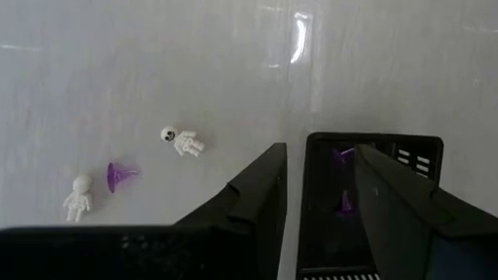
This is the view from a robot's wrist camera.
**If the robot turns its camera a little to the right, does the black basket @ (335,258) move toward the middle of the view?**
yes

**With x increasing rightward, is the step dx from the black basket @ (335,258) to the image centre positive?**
no

